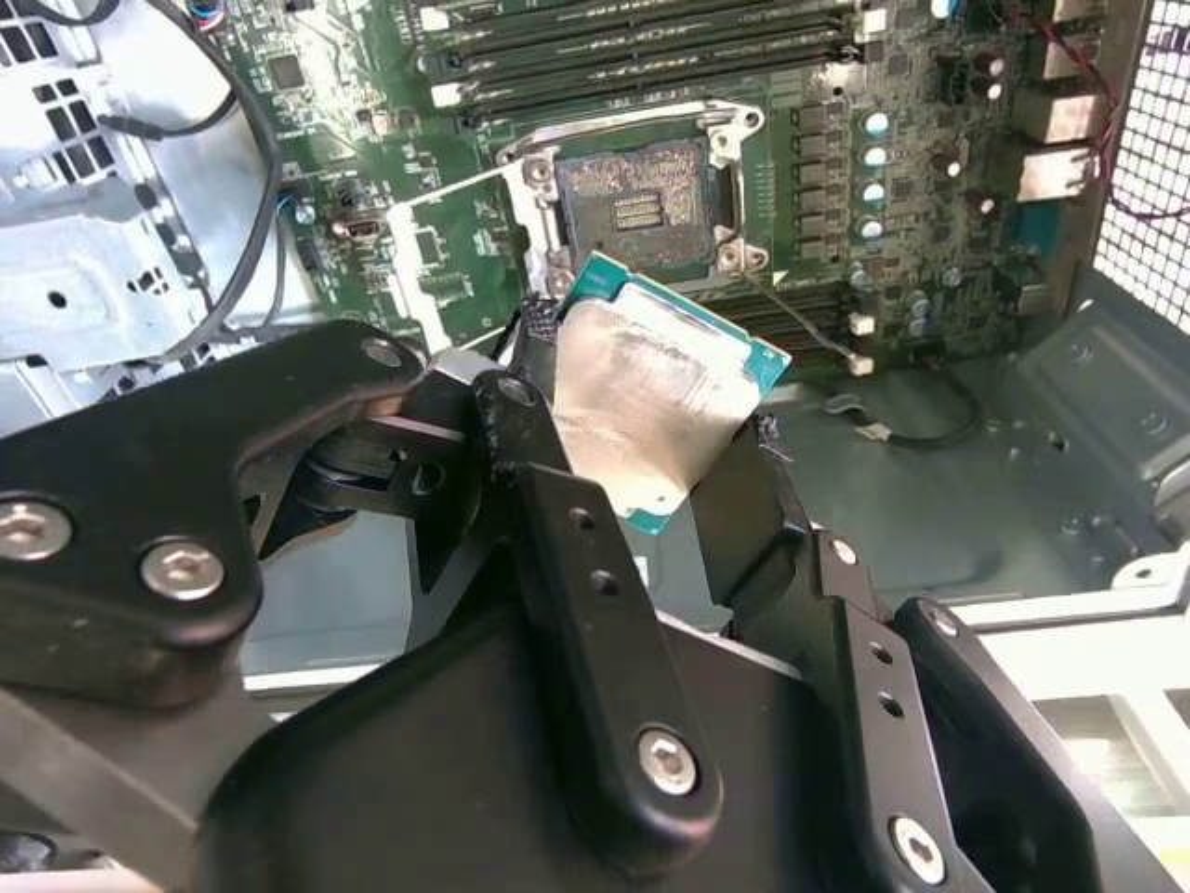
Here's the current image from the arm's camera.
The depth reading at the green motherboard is 288 millimeters.
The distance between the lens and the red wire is 246 millimeters.
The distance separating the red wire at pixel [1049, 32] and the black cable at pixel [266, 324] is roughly 333 millimeters.
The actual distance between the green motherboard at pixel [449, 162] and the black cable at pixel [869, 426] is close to 203 millimeters.
